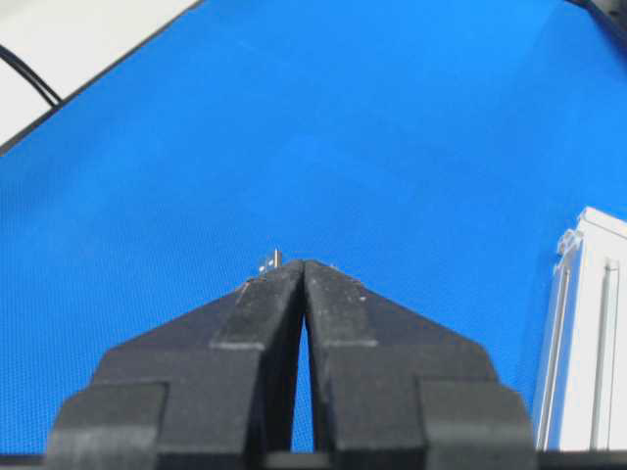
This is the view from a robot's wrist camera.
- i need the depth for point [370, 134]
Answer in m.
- That's 0.373 m.
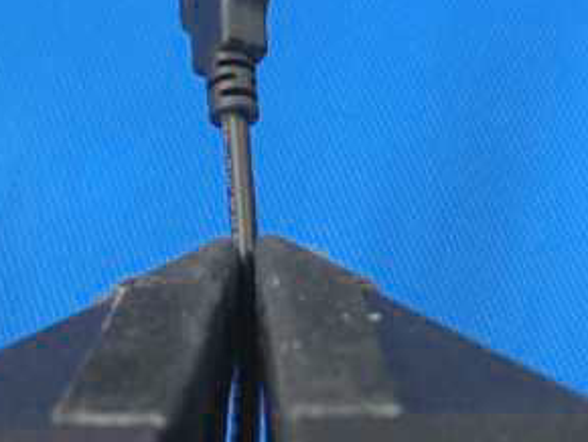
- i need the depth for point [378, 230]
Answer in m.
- That's 0.253 m.
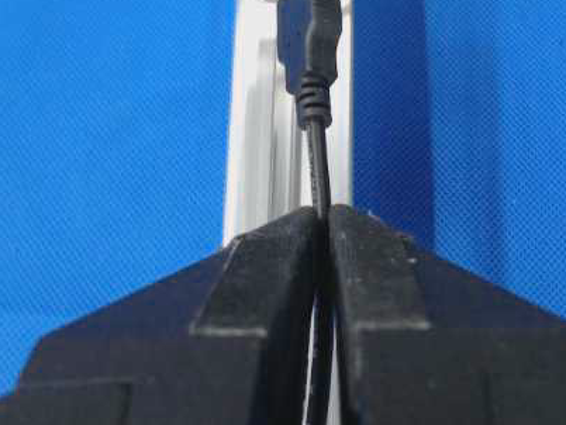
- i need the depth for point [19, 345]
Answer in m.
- That's 0.227 m.
